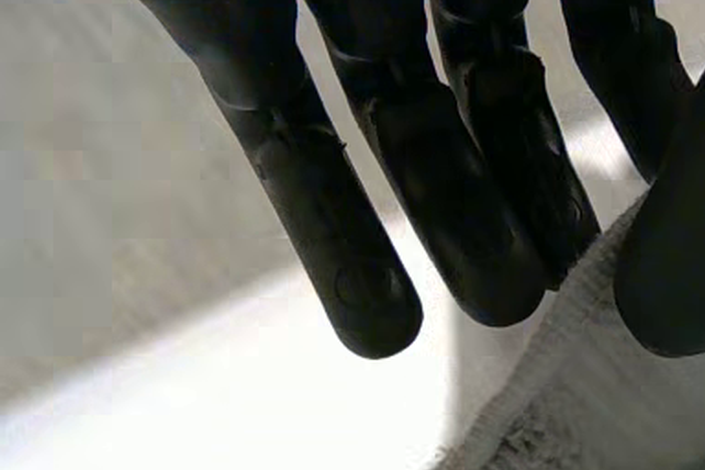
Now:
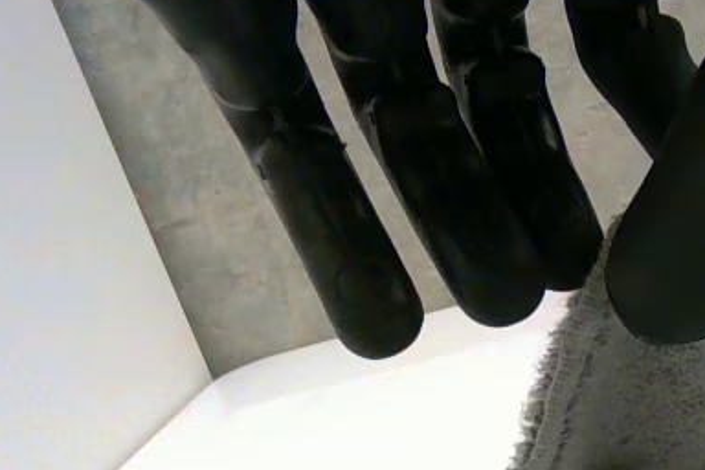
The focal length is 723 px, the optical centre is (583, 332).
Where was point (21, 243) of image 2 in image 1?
out of view
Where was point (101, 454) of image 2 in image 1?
out of view
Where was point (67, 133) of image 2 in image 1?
out of view
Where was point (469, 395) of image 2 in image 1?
[140, 449]
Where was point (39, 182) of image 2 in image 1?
out of view
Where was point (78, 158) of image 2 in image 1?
out of view
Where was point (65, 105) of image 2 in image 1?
out of view
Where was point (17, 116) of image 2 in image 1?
out of view
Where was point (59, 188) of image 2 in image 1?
out of view
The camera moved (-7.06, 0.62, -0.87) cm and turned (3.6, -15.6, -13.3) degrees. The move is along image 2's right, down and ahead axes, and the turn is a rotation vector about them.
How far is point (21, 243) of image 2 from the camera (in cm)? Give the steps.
In image 1: out of view, so can't triangulate
Estimated depth ≈ 45.3 cm
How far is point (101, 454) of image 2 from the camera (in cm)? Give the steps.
In image 1: out of view, so can't triangulate
Estimated depth ≈ 46.4 cm
